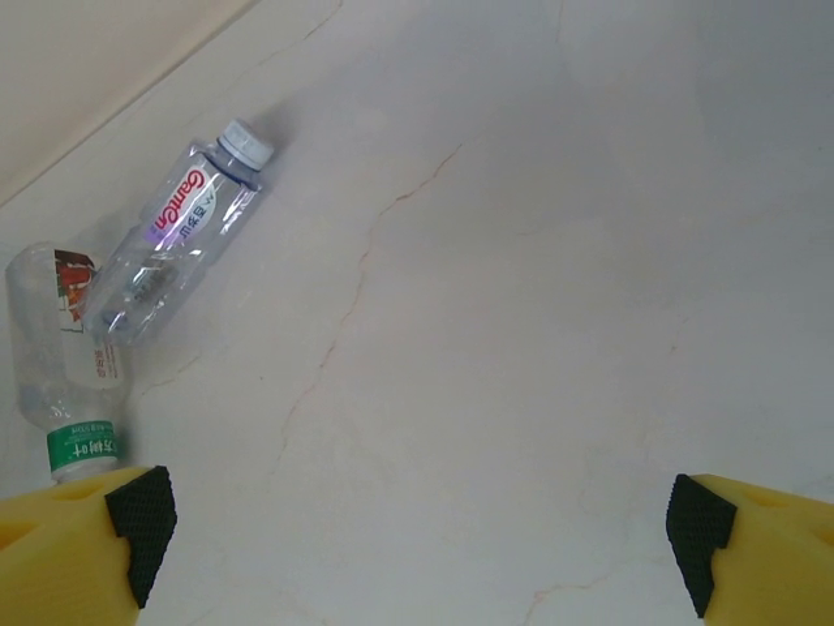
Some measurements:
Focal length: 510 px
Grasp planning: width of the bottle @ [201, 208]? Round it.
around 5 centimetres
